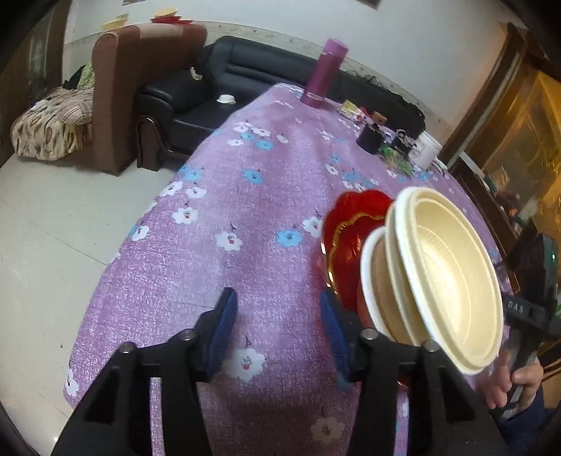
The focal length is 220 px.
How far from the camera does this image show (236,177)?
21.8 centimetres

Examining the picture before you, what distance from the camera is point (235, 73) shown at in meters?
1.161

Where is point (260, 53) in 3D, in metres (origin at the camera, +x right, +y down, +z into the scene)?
(-0.135, -1.272, 1.094)

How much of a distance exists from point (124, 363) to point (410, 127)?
1.923 meters

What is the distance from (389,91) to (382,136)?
58.53 inches

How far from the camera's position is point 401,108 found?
1.276 metres

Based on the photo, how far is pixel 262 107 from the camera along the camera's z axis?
1.199ft

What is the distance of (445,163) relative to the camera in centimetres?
138.7

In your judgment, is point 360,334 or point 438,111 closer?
point 360,334

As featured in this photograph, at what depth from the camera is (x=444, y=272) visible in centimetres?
16.7

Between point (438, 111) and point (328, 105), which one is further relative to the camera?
point (438, 111)

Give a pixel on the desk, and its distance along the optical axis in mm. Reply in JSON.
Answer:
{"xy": [210, 245], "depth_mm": 161}

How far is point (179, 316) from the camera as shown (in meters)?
0.122

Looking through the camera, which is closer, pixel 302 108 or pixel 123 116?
pixel 302 108

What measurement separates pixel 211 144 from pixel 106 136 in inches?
45.24

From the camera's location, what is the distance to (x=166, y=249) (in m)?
0.144

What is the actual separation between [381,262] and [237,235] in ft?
0.371

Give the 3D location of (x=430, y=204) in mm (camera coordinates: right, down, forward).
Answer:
(128, -27, 149)
